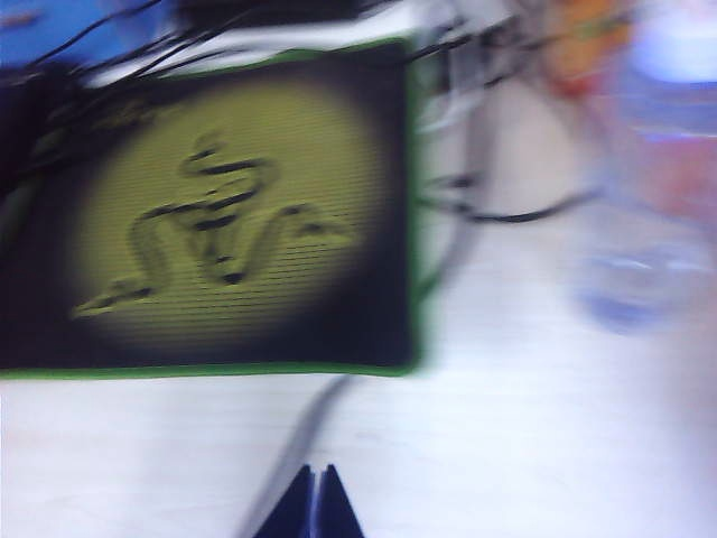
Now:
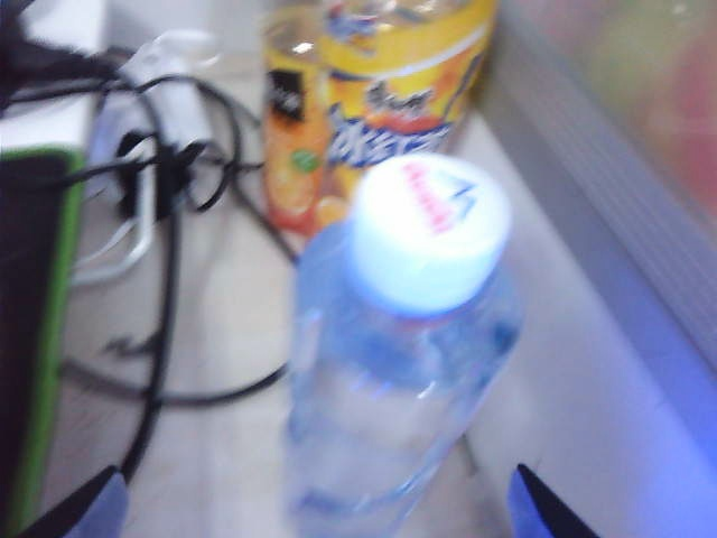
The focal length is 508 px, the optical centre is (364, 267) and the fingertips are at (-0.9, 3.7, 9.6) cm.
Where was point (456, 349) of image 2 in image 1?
out of view
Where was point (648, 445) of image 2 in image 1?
out of view
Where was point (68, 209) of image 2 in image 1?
[411, 78]
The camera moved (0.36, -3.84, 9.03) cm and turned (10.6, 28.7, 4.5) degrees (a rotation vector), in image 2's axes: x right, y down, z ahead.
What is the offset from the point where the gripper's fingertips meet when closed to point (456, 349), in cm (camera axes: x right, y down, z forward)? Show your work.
Match in image 1: out of view, so can't triangulate
Depth ≈ 11.5 cm
Right of the camera = (x − centre x) × depth / focal length = (456 − 364) × 11.5 / 508 = 2.1 cm
Down from the camera = (y − centre y) × depth / focal length = (349 − 267) × 11.5 / 508 = 1.9 cm
Offset = (right, down, depth) − fingertips = (2.1, 1.9, 11.5) − (-0.9, 3.7, 9.6) = (3.0, -1.8, 1.9) cm
Between the fingers? no
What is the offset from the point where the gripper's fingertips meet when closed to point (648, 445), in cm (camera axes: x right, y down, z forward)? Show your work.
Match in image 1: out of view, so can't triangulate
Depth ≈ 14.9 cm
Right of the camera = (x − centre x) × depth / focal length = (648 − 364) × 14.9 / 508 = 8.3 cm
Down from the camera = (y − centre y) × depth / focal length = (445 − 267) × 14.9 / 508 = 5.2 cm
Offset = (right, down, depth) − fingertips = (8.3, 5.2, 14.9) − (-0.9, 3.7, 9.6) = (9.2, 1.5, 5.3) cm
Between the fingers? no
